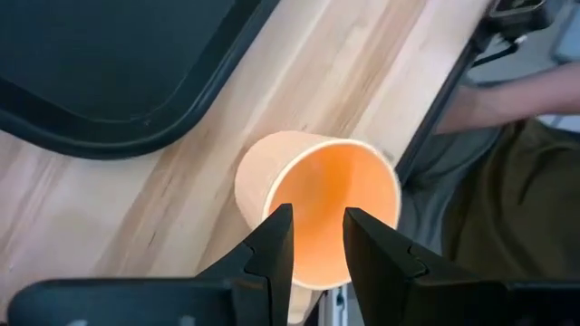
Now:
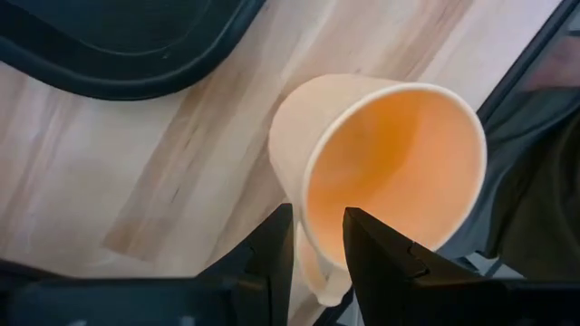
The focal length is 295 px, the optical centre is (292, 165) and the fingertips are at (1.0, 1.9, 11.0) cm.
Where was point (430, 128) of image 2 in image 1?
[361, 174]
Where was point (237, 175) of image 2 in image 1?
[208, 217]
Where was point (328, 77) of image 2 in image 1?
[281, 133]
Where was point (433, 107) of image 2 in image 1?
[359, 159]
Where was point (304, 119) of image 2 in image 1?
[262, 168]
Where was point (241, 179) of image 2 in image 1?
[212, 221]
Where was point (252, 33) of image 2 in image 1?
[218, 102]
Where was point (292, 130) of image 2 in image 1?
[254, 177]
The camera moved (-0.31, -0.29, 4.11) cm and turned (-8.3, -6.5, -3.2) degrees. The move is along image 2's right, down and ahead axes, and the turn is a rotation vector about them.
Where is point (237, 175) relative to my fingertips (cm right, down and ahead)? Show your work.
In image 1: (208, 217)
Lens distortion: small
With the camera's turn undone = (208, 217) rotated by (8.3, 6.5, 3.2) degrees = (243, 169)
Shift in x = 243 − 237 = 6 px, too small to triangulate
Depth ≈ 22.1 cm
Right of the camera = (x − centre x) × depth / focal length = (237 − 292) × 22.1 / 295 = -4.1 cm
Down from the camera = (y − centre y) × depth / focal length = (175 − 165) × 22.1 / 295 = 0.7 cm
From the fingertips = (right, down, depth) − fingertips = (-4.1, 0.7, 22.1) − (1.0, 1.9, 11.0) = (-5.1, -1.2, 11.1) cm
Would the fingertips close on that exact spot? no
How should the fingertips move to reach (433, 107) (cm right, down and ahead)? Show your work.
In image 1: (359, 159)
Lens distortion: small
With the camera's turn undone = (359, 159) rotated by (8.3, 6.5, 3.2) degrees = (398, 120)
Shift in x = 398 − 433 = -35 px
Pixels from centre = 398 − 292 = 106 px
Depth = (focal length × move right − pixels from centre × move ahead) / shift = (295 × (-0.31) − 106 × 4.11) / (-35) = (-91.45 − 435.66) / (-35) = -527.11 / (-35) = 15.1 cm
Right of the camera = (x − centre x) × depth / focal length = (433 − 292) × 15.1 / 295 = 7.2 cm
Down from the camera = (y − centre y) × depth / focal length = (107 − 165) × 15.1 / 295 = -3.0 cm
From the fingertips = (right, down, depth) − fingertips = (7.2, -3.0, 15.1) − (1.0, 1.9, 11.0) = (6.2, -4.9, 4.1) cm
Would the fingertips close on that exact spot? no
